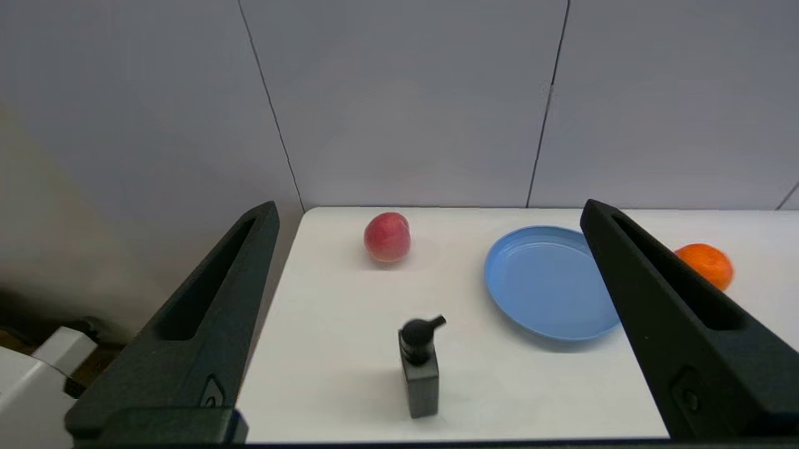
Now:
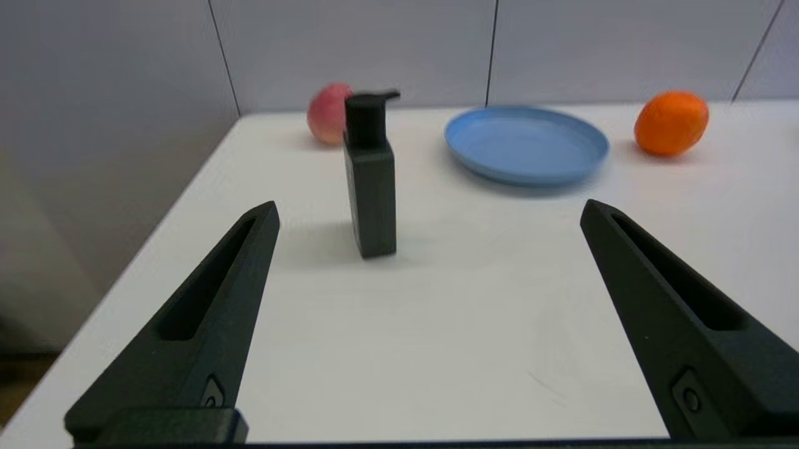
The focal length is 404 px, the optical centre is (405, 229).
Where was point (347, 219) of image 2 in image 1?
[397, 369]
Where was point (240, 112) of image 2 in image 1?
[303, 206]
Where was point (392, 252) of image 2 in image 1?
[434, 413]
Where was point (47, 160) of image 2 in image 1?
[145, 231]
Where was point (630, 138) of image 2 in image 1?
hidden
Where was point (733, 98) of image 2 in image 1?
[777, 208]
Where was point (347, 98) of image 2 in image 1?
[403, 331]
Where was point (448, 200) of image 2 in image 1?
[483, 349]
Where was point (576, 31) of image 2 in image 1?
[619, 155]
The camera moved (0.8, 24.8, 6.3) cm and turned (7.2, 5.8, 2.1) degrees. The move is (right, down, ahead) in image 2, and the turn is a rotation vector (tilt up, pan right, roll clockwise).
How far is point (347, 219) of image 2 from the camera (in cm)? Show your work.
Match in image 1: (397, 369)
Lens distortion: small
Without the rotation = (397, 369) rotated by (-7.2, -5.8, -2.1) degrees = (361, 431)
Disparity in y = 431 - 219 = 212 px
Pixels from centre = 431 - 229 = 202 px
Depth = (focal length * move down - pixels from centre * move ahead) / disparity = (404 * 24.8 - 202 * 6.3) / 212 = (10019.2 - 1272.6) / 212 = 8746.6 / 212 = 41.3 cm
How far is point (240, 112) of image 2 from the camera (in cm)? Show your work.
Match in image 1: (303, 206)
Lens distortion: small
Without the rotation = (303, 206) rotated by (-7.2, -5.8, -2.1) degrees = (258, 262)
Disparity in y = 262 - 112 = 150 px
Pixels from centre = 262 - 229 = 33 px
Depth = (focal length * move down - pixels from centre * move ahead) / disparity = (404 * 24.8 - 33 * 6.3) / 150 = (10019.2 - 207.9) / 150 = 9811.3 / 150 = 65.4 cm
